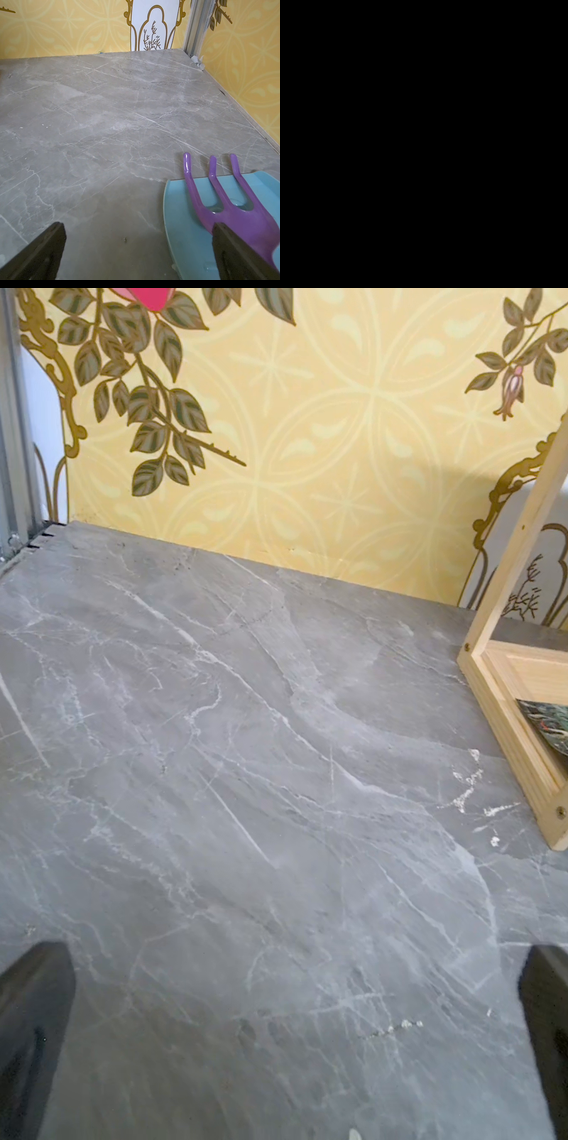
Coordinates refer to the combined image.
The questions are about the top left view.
Query: how far from the purple rake at (234, 213) are the gripper tips right now
Use a full sentence.
Result: The purple rake at (234, 213) lies roughly 10.9 cm from the fingertips.
